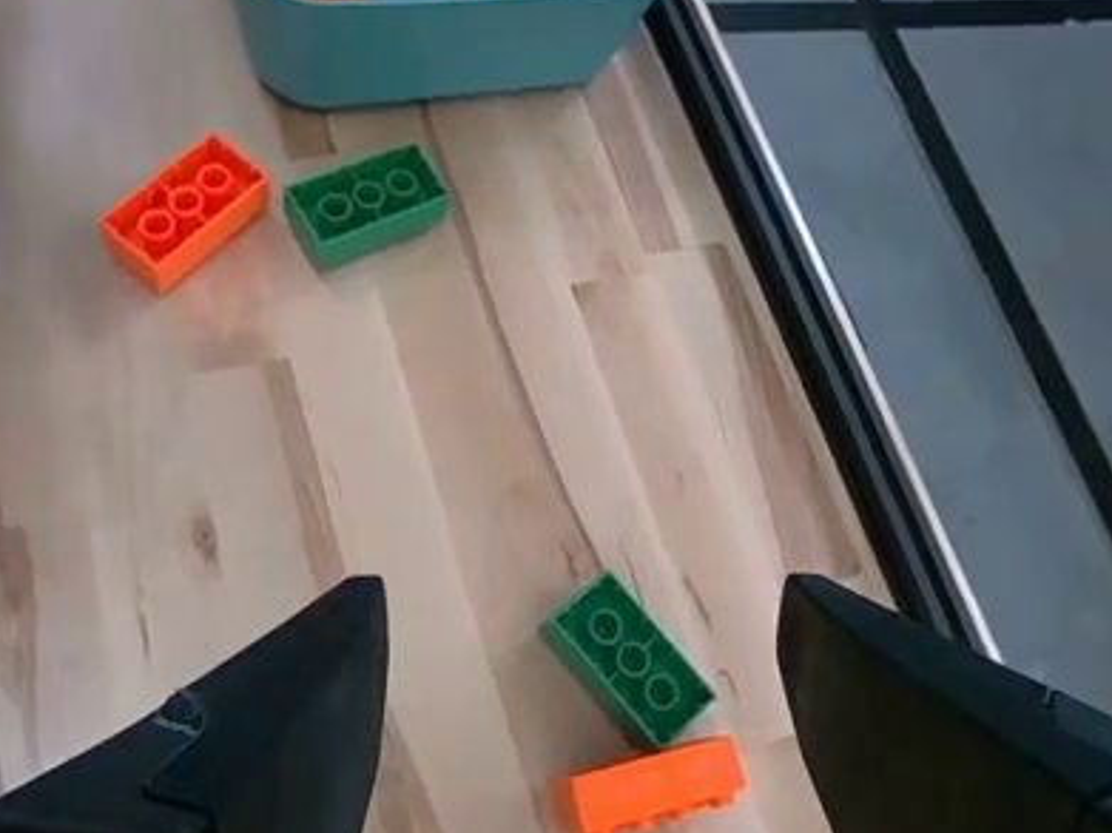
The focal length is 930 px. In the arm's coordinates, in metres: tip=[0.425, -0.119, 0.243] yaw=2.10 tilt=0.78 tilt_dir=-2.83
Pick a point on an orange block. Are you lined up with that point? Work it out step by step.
Orange block: pixel (658, 788)
Spot straight below the gripper: (405, 778)
Offset right in the image ≈ 0.086 m
Offset up in the image ≈ -0.004 m
Image right, in the arm's axes = (cos(yaw), sin(yaw)) = (cos(2.10), sin(2.10)) = (-0.505, 0.863)
Image up, in the arm's axes = (-sin(yaw), cos(yaw)) = (-0.863, -0.505)
Move = offset right × image right + offset up × image up = 0.086 × (-0.505, 0.863) + (-0.004) × (-0.863, -0.505) = (-0.040, 0.076) m
Target = tip + move = (0.425, -0.119) + (-0.040, 0.076) = (0.385, -0.043) m
Length of the move = √((-0.040)² + 0.076²) = 0.086 m
Lined up (within 0.02 m)? 0.086 ≥ 0.02, so no
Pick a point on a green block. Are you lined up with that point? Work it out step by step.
Green block: pixel (629, 660)
Spot straight below the gripper: (405, 778)
Offset right in the image ≈ 0.082 m
Offset up in the image ≈ 0.043 m
Image right, in the arm's axes = (cos(yaw), sin(yaw)) = (cos(2.10), sin(2.10)) = (-0.505, 0.863)
Image up, in the arm's axes = (-sin(yaw), cos(yaw)) = (-0.863, -0.505)
Move = offset right × image right + offset up × image up = 0.082 × (-0.505, 0.863) + 0.043 × (-0.863, -0.505) = (-0.079, 0.049) m
Target = tip + move = (0.425, -0.119) + (-0.079, 0.049) = (0.346, -0.070) m
Length of the move = √((-0.079)² + 0.049²) = 0.093 m
Lined up (within 0.02 m)? 0.093 ≥ 0.02, so no
